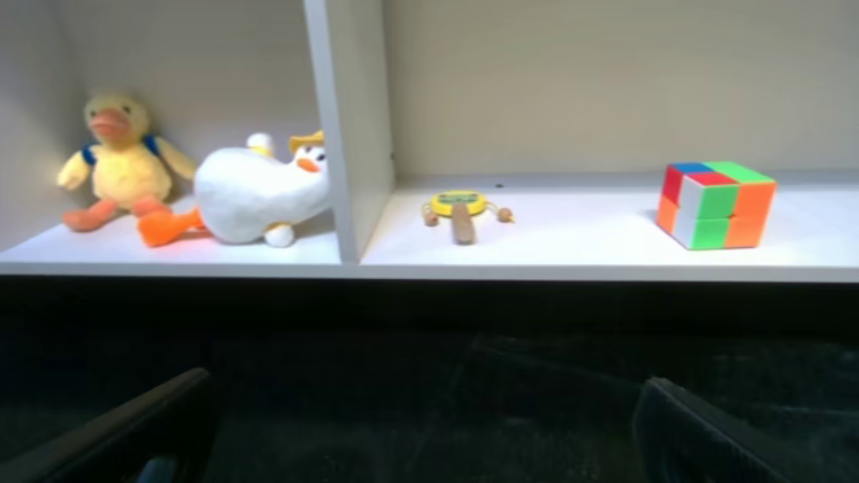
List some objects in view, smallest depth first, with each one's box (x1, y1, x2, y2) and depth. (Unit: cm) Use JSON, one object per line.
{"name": "colorful puzzle cube", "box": [658, 161, 777, 250], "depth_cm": 29.6}
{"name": "white duck plush toy", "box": [138, 131, 330, 247], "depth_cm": 32.5}
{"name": "yellow rattle drum", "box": [421, 191, 514, 244], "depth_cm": 38.7}
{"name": "yellow duck plush toy", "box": [58, 95, 196, 232], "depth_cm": 40.4}

